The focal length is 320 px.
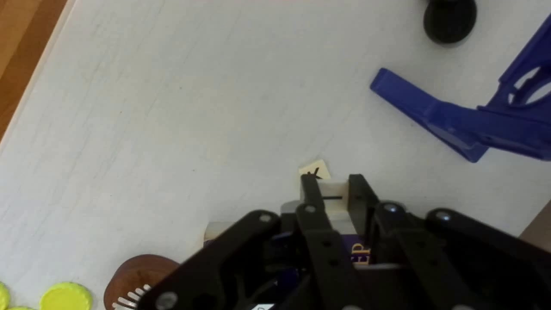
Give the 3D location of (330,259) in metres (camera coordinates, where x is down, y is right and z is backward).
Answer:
(0.029, 0.015, -0.090)

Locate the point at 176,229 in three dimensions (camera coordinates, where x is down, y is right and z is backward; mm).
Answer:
(50, -70, -218)

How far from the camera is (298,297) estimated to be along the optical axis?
85 millimetres

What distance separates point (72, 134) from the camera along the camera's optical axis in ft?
0.633

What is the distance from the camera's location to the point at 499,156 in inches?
9.11

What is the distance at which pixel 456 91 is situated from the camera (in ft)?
0.698

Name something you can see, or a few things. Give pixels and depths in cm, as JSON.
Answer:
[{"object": "cream letter tile", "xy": [333, 205], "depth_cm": 17.3}]

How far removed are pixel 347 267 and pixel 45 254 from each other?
0.720 feet

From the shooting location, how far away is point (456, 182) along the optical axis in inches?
9.18

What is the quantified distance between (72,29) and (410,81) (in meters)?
0.206

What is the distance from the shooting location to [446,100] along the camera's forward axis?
21.4 centimetres

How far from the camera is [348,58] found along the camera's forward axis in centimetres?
19.8

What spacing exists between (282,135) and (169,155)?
0.242 feet

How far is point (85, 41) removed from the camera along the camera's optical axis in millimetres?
180

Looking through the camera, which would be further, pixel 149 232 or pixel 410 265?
pixel 149 232

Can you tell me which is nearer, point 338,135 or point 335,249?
point 335,249

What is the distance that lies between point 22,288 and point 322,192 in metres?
0.219

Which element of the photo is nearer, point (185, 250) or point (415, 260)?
point (415, 260)
